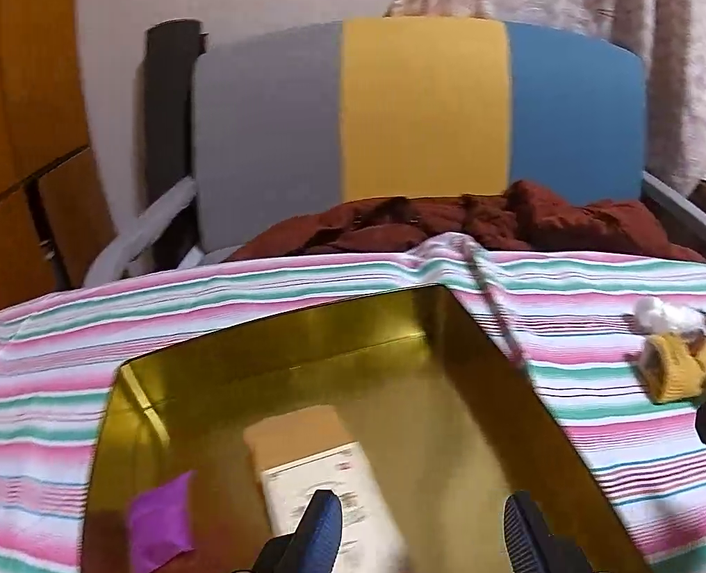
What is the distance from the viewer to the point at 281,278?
482 mm

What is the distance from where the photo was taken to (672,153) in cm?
86.8

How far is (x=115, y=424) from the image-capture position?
0.265 m

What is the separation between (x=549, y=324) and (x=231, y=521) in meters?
0.317

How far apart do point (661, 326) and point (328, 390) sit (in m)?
0.319

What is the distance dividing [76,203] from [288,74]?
0.758m

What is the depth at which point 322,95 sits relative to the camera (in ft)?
3.035

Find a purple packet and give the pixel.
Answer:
(161,523)

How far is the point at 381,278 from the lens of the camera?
1.499ft

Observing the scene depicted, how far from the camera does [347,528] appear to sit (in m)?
0.165

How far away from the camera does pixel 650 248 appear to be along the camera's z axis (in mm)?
490

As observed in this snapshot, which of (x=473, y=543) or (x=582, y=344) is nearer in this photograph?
(x=473, y=543)

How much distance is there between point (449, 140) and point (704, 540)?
90.0 centimetres

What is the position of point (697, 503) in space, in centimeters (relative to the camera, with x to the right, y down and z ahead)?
(23.0, 13.5, 19.1)

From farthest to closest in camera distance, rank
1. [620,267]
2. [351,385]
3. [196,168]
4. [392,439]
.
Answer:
[196,168] → [620,267] → [351,385] → [392,439]

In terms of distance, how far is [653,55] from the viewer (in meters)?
0.829

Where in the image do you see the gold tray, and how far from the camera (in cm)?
[488,380], 28.2 cm

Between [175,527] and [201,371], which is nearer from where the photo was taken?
[175,527]

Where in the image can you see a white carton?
(349, 543)

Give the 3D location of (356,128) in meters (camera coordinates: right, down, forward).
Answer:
(-0.002, -0.362, 0.936)
